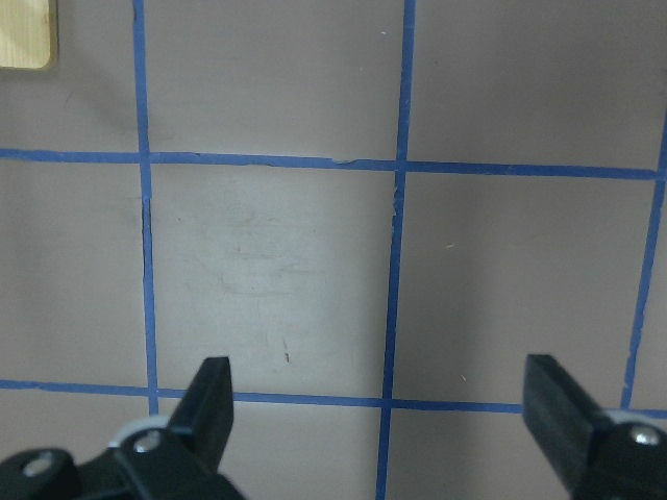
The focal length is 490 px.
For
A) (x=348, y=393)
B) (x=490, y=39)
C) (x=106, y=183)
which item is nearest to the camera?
(x=490, y=39)

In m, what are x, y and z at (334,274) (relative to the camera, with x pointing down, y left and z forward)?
(0.025, 0.008, 0.467)

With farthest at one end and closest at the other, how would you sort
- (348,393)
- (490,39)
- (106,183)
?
(348,393)
(106,183)
(490,39)

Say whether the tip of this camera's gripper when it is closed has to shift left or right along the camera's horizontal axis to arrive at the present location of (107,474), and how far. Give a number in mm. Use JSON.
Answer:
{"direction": "left", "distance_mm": 57}

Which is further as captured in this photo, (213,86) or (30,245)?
(30,245)

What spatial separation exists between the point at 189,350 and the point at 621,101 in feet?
1.53

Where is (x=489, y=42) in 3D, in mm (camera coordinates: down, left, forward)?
(-180, -128, 425)

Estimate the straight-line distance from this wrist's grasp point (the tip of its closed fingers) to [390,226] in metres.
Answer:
0.31

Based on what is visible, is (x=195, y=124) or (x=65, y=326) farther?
(x=65, y=326)

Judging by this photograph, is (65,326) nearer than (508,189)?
No

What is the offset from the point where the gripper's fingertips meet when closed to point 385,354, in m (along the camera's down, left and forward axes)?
(0.067, -0.031, 0.322)

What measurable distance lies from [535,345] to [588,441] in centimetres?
39.7

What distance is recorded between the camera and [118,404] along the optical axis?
49.8 centimetres

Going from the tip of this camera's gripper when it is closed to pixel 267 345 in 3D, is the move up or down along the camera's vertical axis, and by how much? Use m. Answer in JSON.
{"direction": "down", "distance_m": 0.057}

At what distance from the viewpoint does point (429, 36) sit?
42.5 cm

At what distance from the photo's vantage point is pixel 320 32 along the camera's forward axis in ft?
1.40

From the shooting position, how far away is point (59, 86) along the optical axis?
1.444 feet

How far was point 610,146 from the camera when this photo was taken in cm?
43.9

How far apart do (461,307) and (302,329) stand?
0.15m

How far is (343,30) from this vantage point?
0.43m

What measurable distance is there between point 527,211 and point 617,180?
3.33 inches

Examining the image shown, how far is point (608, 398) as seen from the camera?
485mm

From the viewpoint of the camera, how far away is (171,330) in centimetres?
48.2

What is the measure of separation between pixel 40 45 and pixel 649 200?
0.57m

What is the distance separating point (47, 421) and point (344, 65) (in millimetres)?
466

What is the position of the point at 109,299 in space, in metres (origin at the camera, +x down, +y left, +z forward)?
(0.050, 0.227, 0.477)

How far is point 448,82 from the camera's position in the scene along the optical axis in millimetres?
432
